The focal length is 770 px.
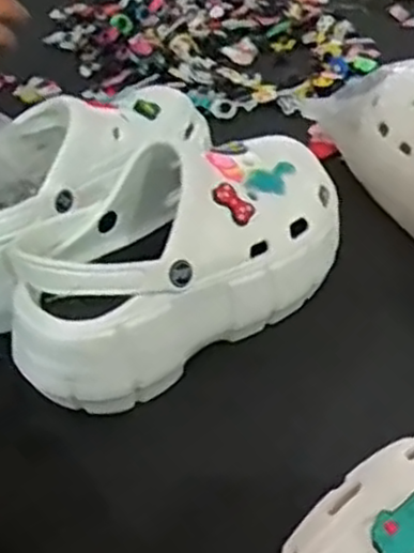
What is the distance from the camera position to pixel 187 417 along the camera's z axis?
128.2 cm

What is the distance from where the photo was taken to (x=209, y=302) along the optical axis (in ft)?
1.481

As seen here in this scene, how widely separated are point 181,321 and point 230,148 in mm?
143

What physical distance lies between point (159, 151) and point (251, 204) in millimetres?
66

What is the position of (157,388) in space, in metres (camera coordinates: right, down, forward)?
(-0.029, 0.067, 0.456)

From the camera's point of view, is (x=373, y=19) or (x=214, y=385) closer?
(x=373, y=19)

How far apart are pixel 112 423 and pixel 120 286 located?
0.902 meters

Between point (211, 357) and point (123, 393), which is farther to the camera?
point (211, 357)

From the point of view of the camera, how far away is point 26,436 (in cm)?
126.0

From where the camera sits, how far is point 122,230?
1.626ft

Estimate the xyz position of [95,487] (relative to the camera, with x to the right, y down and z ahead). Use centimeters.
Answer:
(-18.7, 35.5, 128.3)

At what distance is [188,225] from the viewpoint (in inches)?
17.43

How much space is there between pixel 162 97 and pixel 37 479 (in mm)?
873

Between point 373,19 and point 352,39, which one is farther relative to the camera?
point 373,19

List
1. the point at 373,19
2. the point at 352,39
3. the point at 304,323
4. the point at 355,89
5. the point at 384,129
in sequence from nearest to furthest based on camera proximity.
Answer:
the point at 384,129
the point at 355,89
the point at 352,39
the point at 373,19
the point at 304,323

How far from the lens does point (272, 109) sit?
28.63 inches

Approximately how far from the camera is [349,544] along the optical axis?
272 mm

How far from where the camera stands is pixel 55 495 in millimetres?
1279

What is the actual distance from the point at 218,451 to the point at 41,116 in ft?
2.889

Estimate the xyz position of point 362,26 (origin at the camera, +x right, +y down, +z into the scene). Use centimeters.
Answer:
(17.7, -28.5, 88.2)

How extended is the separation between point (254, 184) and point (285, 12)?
1.505 ft

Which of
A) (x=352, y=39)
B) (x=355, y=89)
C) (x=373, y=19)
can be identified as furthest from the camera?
(x=373, y=19)

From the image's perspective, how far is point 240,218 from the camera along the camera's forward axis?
46.8 centimetres
